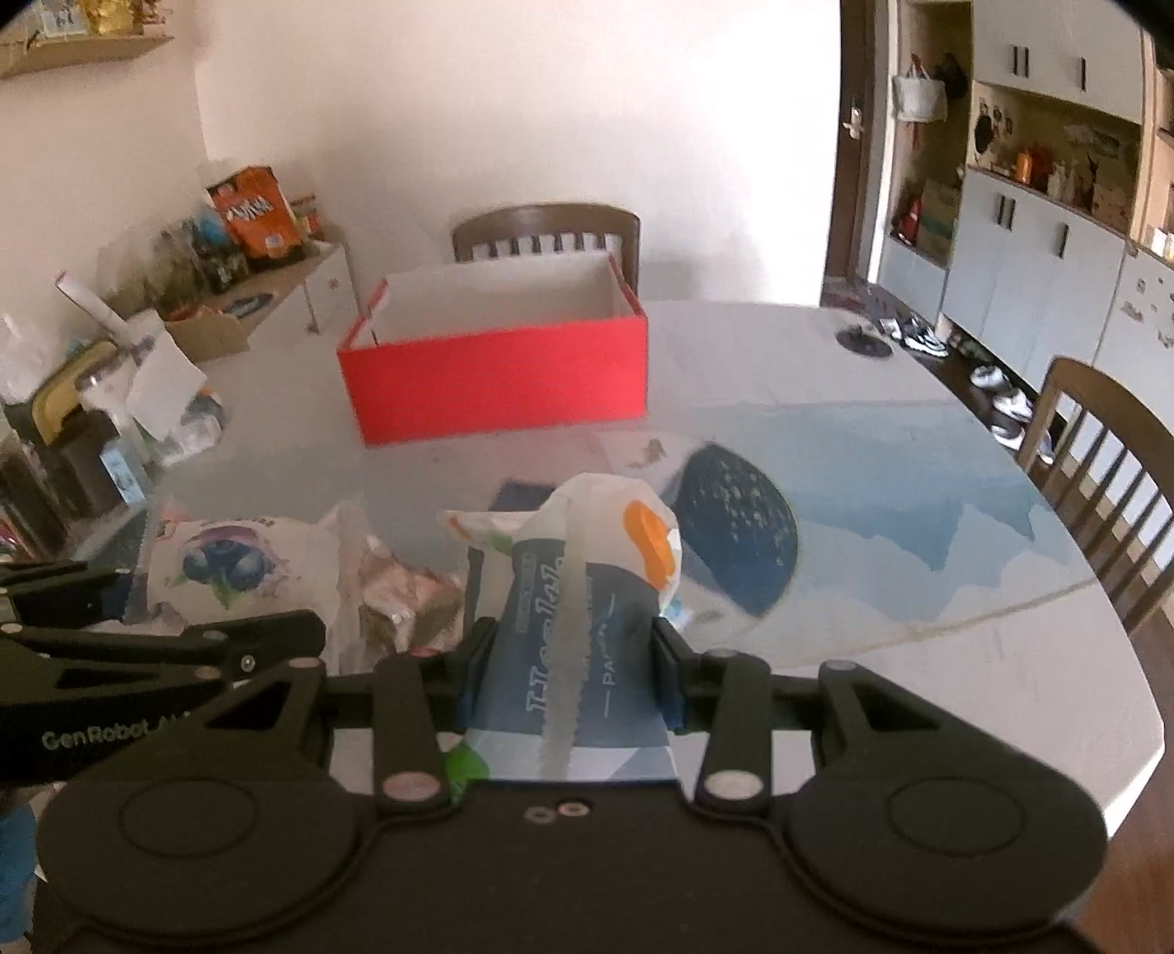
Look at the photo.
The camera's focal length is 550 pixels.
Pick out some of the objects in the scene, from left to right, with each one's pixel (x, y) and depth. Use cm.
orange snack bag: [252, 204]; 90.4 cm
red box: [530, 341]; 45.3 cm
wooden chair: [533, 222]; 119.5 cm
black round lid: [855, 339]; 65.8 cm
white cabinet: [919, 282]; 230.5 cm
white tote bag: [919, 98]; 182.7 cm
shoe: [922, 340]; 220.7 cm
shoe: [991, 378]; 189.4 cm
shoe: [1011, 437]; 167.3 cm
shoe: [1014, 404]; 174.5 cm

